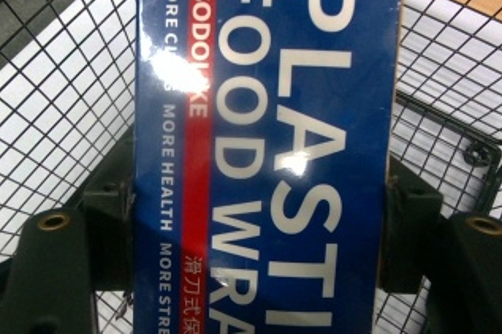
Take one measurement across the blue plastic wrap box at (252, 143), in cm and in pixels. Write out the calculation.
Actual size ≈ 4.6 cm
Edges: (134, 141), (386, 146)
Size in the image = √((386 - 134)² + (146 - 141)²) = 252 px
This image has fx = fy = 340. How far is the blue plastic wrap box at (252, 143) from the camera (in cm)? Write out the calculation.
Distance = focal length · actual size / size in the image = 340 · 4.6 / 252 = 6.2 cm
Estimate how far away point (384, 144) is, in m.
0.062
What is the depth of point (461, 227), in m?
0.061
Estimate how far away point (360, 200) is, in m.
0.063
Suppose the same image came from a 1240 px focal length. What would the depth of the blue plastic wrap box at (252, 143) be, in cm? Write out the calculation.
Distance = focal length · actual size / size in the image = 1240 · 4.6 / 252 = 22.6 cm
